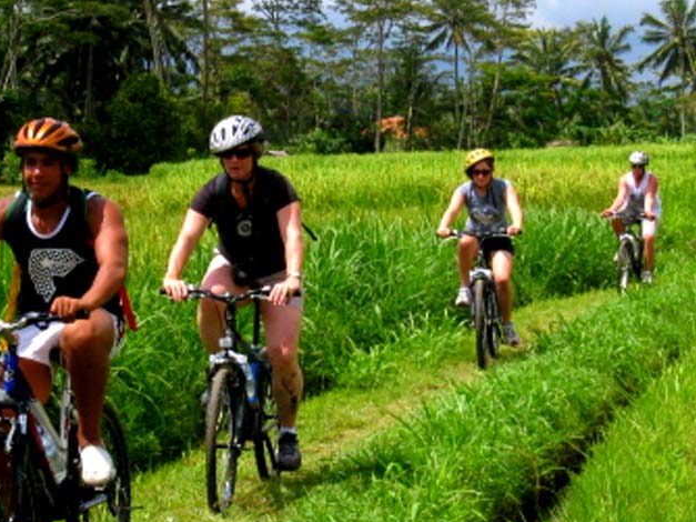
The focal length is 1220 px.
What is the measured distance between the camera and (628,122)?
6340 cm

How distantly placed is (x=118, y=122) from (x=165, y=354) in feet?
115

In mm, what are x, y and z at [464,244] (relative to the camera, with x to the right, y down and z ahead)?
(906, -125, 9472)

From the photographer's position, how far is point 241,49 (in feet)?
175

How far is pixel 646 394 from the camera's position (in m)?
7.99

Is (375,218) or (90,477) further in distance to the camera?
(375,218)

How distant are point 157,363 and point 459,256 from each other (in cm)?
266

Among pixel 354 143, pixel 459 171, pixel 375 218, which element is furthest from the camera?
pixel 354 143

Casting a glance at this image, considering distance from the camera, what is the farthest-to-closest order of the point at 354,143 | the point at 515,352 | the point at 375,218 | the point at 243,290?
1. the point at 354,143
2. the point at 375,218
3. the point at 515,352
4. the point at 243,290

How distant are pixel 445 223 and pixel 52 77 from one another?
41.9 meters

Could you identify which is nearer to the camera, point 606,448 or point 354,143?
point 606,448

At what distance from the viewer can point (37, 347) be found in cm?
459

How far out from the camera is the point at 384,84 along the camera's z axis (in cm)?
5945

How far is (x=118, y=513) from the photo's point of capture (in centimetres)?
529

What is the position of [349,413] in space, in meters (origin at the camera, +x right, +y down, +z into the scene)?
(0.01, 1.02, 8.22)

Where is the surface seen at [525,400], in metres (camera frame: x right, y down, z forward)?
(1.08, 0.85, 7.41)

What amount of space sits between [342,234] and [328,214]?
4.21m

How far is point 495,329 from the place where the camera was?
9.57 m

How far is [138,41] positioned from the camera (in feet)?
158

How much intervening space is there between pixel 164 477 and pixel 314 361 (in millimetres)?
2811

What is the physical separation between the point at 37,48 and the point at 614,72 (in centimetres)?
3516

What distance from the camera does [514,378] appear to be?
26.3 feet

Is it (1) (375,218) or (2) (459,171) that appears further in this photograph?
(2) (459,171)
